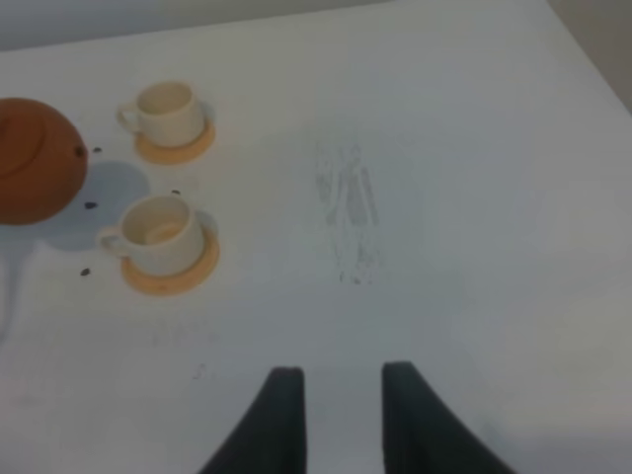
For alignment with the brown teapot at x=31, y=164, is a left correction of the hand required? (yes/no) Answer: Yes
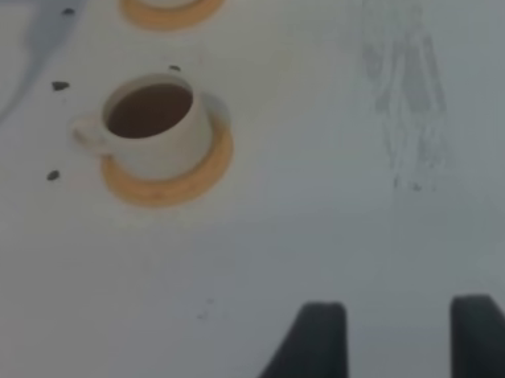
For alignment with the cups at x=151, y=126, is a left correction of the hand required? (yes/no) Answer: Yes
